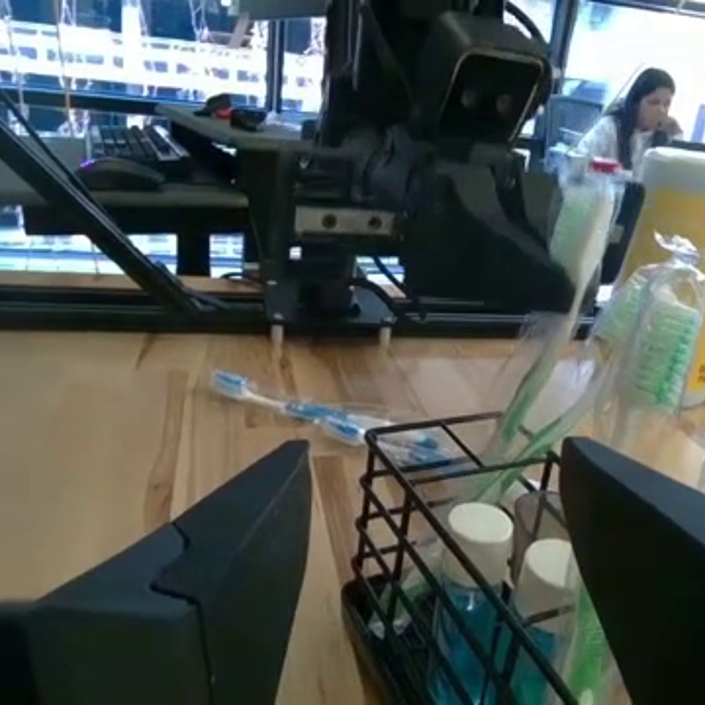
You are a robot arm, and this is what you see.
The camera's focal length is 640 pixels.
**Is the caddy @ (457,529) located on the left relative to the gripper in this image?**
no

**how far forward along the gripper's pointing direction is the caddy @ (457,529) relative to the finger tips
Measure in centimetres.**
8.4

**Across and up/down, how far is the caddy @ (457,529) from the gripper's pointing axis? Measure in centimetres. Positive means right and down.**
(1.3, 7.6)

